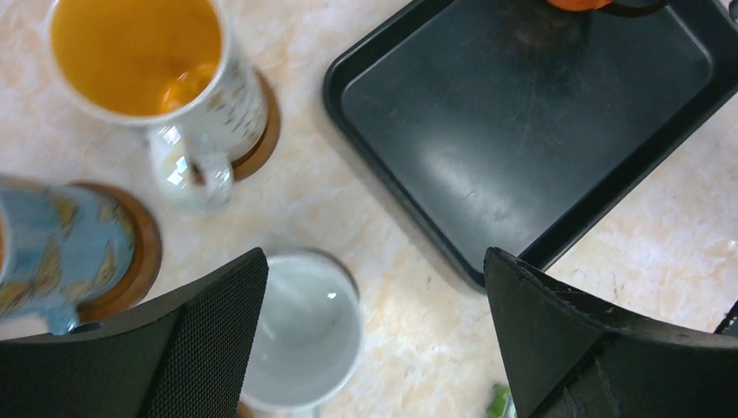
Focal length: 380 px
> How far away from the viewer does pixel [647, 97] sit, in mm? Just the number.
351
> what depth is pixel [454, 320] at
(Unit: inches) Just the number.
12.6
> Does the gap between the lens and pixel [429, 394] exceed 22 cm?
yes
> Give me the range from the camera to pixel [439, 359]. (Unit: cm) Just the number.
31.6
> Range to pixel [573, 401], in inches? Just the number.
3.3
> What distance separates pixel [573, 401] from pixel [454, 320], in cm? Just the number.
24.2
